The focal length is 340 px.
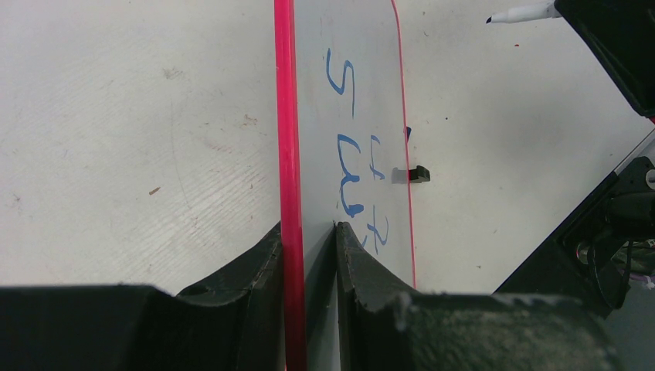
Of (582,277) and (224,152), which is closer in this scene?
(224,152)

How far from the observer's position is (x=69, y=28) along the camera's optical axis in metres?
0.346

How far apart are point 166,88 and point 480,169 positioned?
1.285 ft

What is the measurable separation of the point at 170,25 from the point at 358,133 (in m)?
0.299

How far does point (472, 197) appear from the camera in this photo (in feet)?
1.402

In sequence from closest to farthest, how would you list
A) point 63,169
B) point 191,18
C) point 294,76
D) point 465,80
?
point 294,76, point 63,169, point 191,18, point 465,80

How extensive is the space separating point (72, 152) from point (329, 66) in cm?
31.7

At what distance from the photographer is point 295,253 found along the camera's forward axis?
113mm

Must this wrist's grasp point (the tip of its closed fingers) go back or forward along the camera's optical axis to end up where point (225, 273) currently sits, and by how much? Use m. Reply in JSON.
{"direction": "back", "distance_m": 0.062}

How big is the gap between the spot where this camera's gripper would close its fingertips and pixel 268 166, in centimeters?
23.9

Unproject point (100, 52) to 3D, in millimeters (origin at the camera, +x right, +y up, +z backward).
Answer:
(-239, 146, -351)

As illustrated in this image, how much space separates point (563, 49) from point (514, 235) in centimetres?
28.4

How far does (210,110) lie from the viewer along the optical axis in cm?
36.9

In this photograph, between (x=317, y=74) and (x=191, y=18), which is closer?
(x=317, y=74)

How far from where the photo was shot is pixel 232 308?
0.057 metres

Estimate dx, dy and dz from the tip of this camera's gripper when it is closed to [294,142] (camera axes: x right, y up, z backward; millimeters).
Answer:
(-6, 33, 33)

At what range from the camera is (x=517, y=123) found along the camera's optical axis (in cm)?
45.2

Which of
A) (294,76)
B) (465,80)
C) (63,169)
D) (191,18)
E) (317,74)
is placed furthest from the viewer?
(465,80)

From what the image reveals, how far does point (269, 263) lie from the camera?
97mm

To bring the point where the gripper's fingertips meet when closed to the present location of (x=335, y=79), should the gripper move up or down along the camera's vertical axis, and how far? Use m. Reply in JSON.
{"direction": "up", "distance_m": 0.070}

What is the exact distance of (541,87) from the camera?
466 mm

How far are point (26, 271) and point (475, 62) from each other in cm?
56.5

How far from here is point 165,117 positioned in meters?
0.358

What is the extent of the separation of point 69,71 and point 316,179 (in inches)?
14.05

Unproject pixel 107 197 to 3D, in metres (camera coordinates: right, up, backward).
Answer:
(-0.224, -0.008, -0.340)

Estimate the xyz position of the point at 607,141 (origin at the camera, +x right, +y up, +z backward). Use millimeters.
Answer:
(411, 71, -481)

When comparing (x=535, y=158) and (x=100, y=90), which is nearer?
(x=100, y=90)
